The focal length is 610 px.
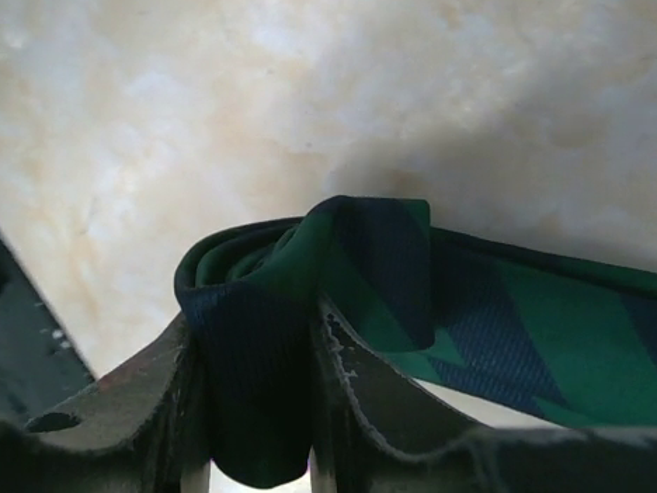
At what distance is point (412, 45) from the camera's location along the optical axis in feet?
0.524

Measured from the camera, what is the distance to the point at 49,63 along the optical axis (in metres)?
0.222

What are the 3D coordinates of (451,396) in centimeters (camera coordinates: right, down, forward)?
(3.5, 4.4, 18.2)

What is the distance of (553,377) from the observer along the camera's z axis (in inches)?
6.09

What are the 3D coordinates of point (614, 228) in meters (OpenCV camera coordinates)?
(0.069, -0.005, 0.153)

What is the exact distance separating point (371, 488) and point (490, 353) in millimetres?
108

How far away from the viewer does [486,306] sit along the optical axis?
0.160 meters

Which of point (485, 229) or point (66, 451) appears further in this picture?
point (485, 229)

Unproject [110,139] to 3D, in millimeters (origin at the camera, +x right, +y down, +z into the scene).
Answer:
(-82, -40, 220)

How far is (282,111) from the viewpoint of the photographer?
0.184 metres

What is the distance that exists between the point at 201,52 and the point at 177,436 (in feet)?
0.466

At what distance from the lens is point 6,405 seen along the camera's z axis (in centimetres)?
30.4

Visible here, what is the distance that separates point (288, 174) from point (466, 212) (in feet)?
0.184

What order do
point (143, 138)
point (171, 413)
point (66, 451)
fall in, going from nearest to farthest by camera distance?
point (66, 451) < point (171, 413) < point (143, 138)

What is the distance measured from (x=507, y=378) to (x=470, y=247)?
0.115ft

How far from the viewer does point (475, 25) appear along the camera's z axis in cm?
15.1

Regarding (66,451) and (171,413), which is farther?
(171,413)

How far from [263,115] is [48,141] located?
0.105 metres

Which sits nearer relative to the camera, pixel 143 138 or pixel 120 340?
pixel 143 138

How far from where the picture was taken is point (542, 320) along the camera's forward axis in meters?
0.156

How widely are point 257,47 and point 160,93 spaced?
43 mm

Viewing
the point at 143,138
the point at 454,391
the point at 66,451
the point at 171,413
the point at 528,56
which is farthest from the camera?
the point at 143,138

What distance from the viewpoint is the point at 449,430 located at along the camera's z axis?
0.073 metres
